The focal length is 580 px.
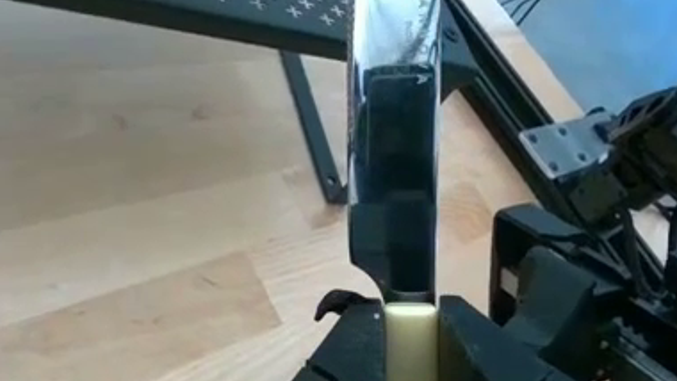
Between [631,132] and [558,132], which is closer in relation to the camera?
[631,132]

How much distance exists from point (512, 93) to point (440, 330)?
0.50 metres

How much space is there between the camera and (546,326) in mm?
158

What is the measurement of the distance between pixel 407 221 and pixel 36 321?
227mm

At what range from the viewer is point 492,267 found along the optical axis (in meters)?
0.22

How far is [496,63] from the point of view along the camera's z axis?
57.1 centimetres

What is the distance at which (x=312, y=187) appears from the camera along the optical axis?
38.6 centimetres

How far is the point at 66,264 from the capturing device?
28.2 cm

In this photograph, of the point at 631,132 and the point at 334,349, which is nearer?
the point at 334,349

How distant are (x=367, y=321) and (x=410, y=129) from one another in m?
0.03

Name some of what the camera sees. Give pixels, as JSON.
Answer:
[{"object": "pale yellow handle", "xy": [407, 380]}]

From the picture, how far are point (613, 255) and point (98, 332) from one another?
399 millimetres

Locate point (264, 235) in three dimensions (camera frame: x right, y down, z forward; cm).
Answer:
(-4.4, 2.7, 34.6)

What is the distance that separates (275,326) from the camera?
12.38 inches

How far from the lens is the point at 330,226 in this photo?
374 mm

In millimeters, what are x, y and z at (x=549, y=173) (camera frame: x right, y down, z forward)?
(183, -14, 493)

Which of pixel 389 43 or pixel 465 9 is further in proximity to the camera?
pixel 465 9

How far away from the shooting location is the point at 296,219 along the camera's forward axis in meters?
0.36
